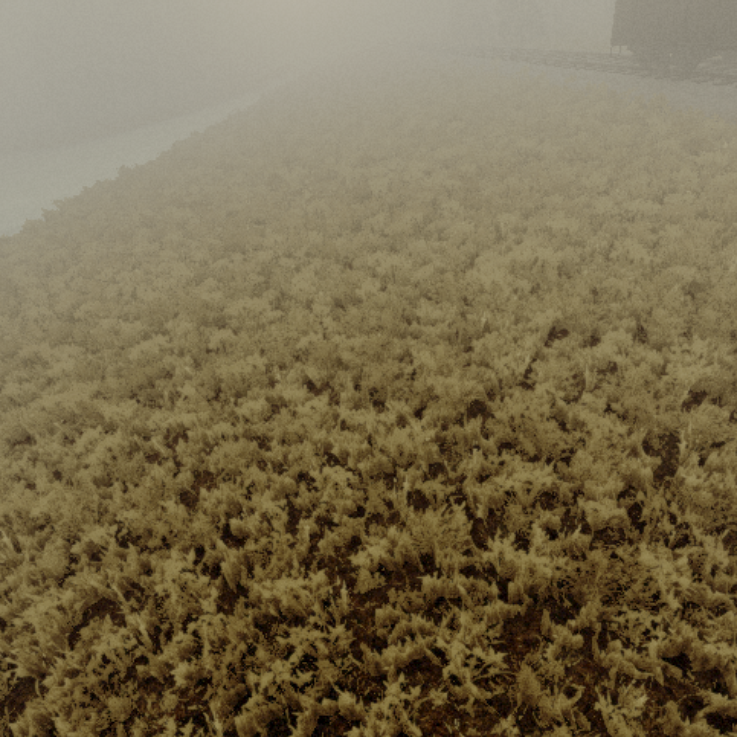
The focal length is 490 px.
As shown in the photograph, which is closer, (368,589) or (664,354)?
(368,589)

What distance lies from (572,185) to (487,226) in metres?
2.58

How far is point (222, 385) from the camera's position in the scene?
8020mm

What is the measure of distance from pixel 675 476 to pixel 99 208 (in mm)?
22905

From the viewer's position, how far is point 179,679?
14.2ft

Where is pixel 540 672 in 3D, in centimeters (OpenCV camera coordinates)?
(149, 267, 435)

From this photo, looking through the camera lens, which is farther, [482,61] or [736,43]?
[482,61]

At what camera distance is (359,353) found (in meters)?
7.92

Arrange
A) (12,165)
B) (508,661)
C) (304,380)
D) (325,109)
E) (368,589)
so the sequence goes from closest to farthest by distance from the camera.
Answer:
1. (508,661)
2. (368,589)
3. (304,380)
4. (325,109)
5. (12,165)

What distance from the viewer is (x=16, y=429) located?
7.91 meters

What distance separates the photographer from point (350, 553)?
18.1ft

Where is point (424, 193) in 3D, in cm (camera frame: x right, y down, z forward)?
(147, -478, 1376)

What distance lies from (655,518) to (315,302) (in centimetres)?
656

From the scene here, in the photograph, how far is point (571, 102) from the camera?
68.4ft

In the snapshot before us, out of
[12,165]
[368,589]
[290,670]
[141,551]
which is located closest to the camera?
[290,670]

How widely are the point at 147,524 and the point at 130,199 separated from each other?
17657 mm

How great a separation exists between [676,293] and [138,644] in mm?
8538

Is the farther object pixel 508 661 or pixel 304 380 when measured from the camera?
pixel 304 380

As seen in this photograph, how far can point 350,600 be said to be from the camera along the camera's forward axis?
16.0ft

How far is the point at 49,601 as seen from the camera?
15.6ft
